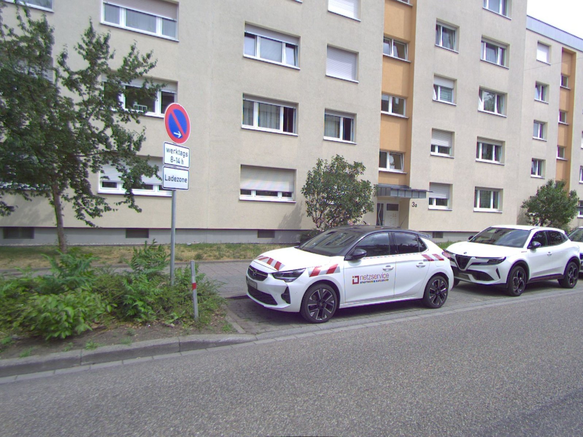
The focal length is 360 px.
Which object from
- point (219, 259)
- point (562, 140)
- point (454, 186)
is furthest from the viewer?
point (562, 140)

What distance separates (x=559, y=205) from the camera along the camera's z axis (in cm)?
2316

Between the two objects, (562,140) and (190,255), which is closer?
(190,255)

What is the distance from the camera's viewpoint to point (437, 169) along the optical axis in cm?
1907

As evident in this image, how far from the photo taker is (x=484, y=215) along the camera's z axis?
20740 mm

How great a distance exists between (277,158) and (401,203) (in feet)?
24.2

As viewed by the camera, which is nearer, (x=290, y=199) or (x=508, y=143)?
(x=290, y=199)

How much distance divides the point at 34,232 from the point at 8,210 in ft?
7.82

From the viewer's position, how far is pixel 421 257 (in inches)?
259

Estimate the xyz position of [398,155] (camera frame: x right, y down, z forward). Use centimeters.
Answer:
(562, -320, 1868)

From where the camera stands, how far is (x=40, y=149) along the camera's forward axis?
9.19m

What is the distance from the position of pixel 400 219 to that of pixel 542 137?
16936 mm

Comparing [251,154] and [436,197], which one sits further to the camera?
[436,197]

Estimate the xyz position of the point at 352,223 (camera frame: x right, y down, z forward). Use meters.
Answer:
(2.35, 0.19, 13.65)

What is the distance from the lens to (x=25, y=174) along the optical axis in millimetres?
8992

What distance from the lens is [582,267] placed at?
10.2 meters

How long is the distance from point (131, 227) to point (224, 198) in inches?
138

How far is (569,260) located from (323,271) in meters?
7.76

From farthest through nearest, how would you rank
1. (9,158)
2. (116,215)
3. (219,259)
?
(116,215)
(219,259)
(9,158)

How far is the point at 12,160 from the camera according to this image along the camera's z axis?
8.33 m

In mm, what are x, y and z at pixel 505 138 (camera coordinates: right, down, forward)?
(13023, -4680, 21331)

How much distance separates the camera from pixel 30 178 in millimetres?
9159

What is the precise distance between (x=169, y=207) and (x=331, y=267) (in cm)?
950
